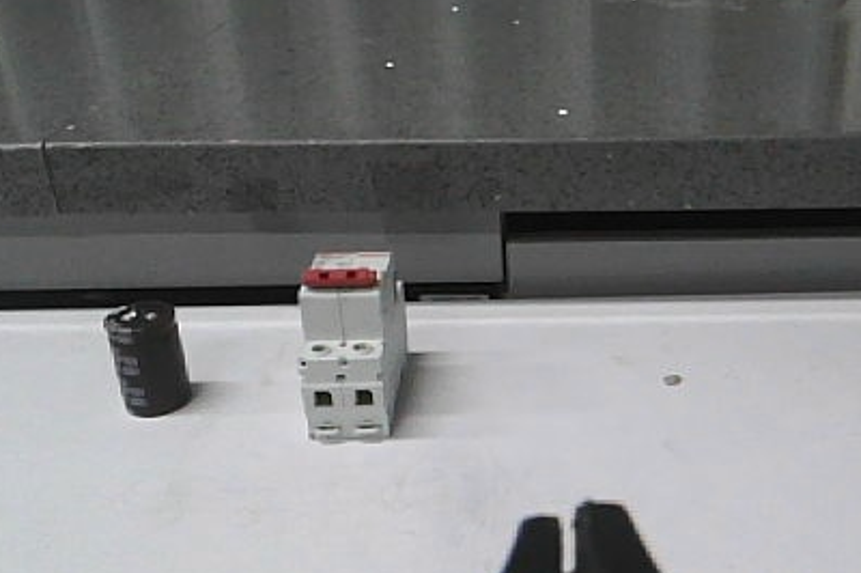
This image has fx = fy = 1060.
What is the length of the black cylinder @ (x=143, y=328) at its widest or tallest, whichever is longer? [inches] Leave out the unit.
2.0
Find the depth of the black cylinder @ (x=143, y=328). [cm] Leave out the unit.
47.3
